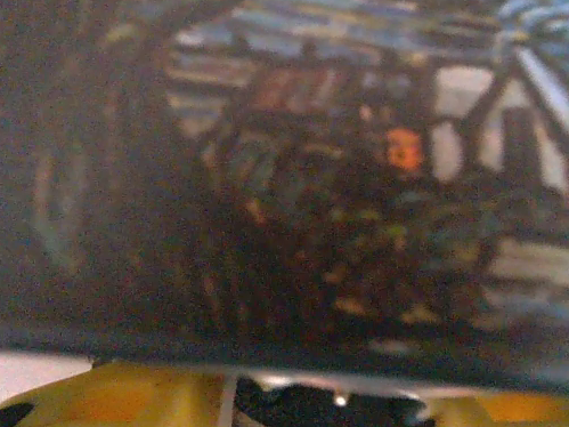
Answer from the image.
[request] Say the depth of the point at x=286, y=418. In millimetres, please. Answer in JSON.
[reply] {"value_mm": 74}
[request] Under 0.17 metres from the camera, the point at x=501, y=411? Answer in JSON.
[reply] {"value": true}
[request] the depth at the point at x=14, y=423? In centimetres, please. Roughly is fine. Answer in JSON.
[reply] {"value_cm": 6}
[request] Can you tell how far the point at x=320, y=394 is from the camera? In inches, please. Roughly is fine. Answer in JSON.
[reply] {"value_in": 3}
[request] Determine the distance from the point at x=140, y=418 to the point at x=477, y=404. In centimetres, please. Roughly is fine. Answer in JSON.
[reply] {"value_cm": 5}
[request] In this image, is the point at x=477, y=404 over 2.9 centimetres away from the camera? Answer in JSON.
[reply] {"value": true}
